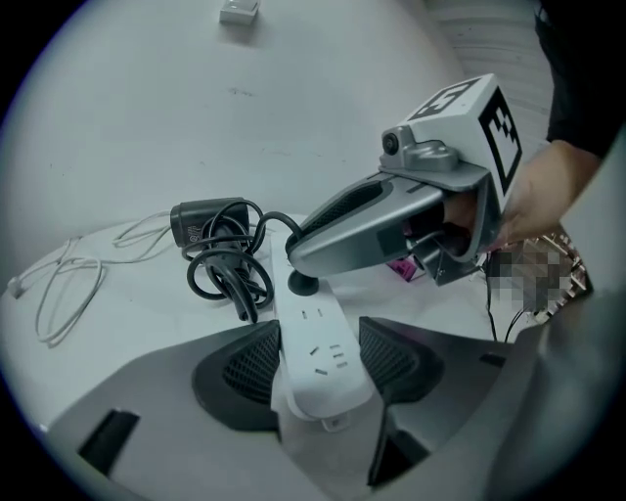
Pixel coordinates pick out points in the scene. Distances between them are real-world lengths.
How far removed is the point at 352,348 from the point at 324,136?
0.54 meters

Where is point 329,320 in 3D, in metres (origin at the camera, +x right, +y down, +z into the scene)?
(0.011, 0.052, 0.102)

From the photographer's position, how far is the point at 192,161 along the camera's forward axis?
0.877ft

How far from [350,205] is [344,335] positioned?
0.345 feet

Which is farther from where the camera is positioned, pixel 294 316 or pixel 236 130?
pixel 236 130

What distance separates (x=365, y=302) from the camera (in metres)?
0.17

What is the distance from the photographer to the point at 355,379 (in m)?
0.07

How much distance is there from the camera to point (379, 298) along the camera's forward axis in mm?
182

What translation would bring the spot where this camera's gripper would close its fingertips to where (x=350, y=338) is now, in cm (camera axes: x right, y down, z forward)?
(1.8, 1.0, -1.5)

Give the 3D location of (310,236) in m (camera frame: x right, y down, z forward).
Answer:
(-0.003, -0.009, 0.098)

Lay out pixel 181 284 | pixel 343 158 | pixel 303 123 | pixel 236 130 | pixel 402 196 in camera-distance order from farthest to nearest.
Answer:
pixel 343 158 → pixel 303 123 → pixel 236 130 → pixel 181 284 → pixel 402 196

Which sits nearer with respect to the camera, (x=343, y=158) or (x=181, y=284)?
(x=181, y=284)

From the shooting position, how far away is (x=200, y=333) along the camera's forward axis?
0.11m

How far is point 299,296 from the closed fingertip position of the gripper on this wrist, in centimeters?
2.6

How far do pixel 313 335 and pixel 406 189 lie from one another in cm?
11.3

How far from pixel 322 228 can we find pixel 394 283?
0.18m

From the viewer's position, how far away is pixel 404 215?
0.07 m

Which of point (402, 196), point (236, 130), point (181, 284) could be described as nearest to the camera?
point (402, 196)

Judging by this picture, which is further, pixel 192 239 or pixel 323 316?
pixel 192 239

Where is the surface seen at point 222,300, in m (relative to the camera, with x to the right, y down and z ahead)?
(-0.100, 0.056, 0.141)

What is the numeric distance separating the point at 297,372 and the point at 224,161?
442 mm

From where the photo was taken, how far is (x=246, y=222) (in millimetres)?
220

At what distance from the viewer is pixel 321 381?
0.234ft

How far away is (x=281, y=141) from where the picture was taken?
0.36 meters

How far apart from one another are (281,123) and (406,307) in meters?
0.51

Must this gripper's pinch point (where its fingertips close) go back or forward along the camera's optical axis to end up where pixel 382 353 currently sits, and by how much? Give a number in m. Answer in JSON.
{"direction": "back", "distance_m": 0.045}

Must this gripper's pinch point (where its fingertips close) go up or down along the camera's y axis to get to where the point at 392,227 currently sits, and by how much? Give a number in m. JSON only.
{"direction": "up", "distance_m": 0.065}
